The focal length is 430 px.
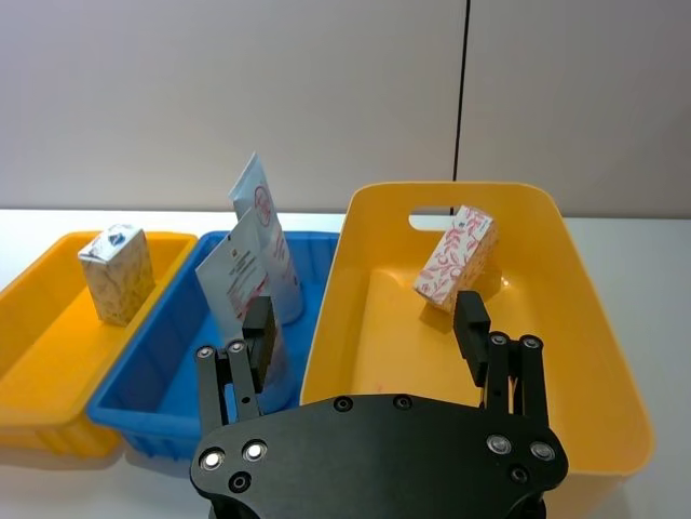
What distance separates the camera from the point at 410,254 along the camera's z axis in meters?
0.502

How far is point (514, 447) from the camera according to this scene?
106 mm

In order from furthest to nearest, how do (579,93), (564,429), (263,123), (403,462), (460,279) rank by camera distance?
(263,123), (579,93), (460,279), (564,429), (403,462)

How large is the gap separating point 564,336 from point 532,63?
1.039 feet

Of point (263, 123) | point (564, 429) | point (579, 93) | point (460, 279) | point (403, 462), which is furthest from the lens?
point (263, 123)

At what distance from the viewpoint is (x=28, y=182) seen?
2.221 feet

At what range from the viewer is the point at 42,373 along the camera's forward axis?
0.435 m

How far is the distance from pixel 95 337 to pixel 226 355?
39.6 centimetres

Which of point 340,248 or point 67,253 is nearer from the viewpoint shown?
point 340,248

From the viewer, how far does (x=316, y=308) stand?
0.486 metres

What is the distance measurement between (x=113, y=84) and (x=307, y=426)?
60.1 centimetres

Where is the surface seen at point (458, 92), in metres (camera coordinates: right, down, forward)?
(0.135, -0.200, 0.514)

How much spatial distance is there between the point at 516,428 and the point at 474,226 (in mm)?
326

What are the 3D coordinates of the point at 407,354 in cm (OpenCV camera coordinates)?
(6.0, 9.7, 42.6)

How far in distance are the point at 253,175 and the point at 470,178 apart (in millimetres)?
327

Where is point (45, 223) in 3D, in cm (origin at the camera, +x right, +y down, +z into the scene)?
(-47.6, -5.3, 66.4)

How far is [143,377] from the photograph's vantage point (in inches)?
14.40

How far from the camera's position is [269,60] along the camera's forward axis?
515mm

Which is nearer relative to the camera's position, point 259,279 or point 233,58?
point 259,279

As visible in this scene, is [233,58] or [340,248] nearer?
[340,248]

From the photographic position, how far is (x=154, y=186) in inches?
25.90

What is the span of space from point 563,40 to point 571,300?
30.1 centimetres

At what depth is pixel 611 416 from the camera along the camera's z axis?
10.63 inches
